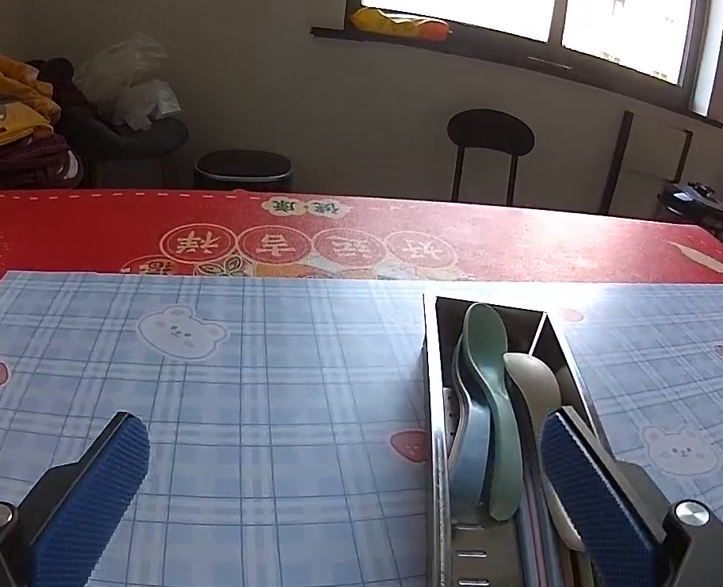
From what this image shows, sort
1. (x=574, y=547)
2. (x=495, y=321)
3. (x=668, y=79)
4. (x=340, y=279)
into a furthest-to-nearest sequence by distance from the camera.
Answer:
(x=668, y=79) → (x=340, y=279) → (x=495, y=321) → (x=574, y=547)

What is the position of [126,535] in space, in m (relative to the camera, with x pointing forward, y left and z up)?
(0.186, 0.106, -0.112)

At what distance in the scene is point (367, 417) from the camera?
28.1cm

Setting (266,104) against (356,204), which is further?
(266,104)

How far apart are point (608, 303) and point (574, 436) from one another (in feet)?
1.304

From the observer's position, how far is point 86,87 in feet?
2.834

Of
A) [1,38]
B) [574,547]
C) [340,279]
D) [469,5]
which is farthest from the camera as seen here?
[469,5]

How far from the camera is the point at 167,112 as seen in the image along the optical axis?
0.909 metres

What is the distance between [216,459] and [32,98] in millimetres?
844

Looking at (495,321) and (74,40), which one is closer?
(495,321)

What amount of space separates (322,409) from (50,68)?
102.0 centimetres

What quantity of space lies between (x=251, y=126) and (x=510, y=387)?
1103 millimetres

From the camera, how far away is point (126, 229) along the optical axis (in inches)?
17.58

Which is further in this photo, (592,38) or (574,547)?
(592,38)

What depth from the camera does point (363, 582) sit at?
0.188m

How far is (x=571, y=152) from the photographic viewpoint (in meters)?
1.422

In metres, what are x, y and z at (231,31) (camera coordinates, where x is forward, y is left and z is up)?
(1.061, 0.321, 0.652)

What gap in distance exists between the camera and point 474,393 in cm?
27.3

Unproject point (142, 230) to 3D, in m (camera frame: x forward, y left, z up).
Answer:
(0.452, 0.219, 0.062)

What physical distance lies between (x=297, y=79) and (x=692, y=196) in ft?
3.963

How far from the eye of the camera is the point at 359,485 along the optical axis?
23.6 centimetres

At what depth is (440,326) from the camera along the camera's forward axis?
1.093ft

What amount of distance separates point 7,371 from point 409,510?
26.0 cm
